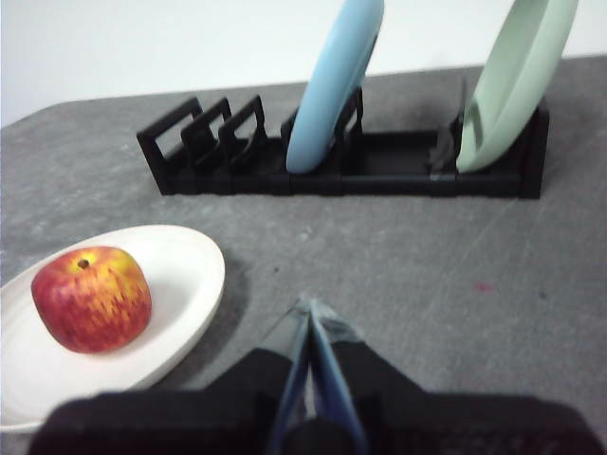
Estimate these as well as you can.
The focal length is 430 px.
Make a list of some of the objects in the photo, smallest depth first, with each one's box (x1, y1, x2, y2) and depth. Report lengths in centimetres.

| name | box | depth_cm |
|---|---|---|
| red apple | [31, 246, 152, 353] | 27.4 |
| white plate | [457, 0, 578, 173] | 30.8 |
| blue plate | [286, 0, 384, 173] | 33.9 |
| white plate | [0, 226, 225, 431] | 37.2 |
| black dish rack | [138, 88, 549, 198] | 44.0 |

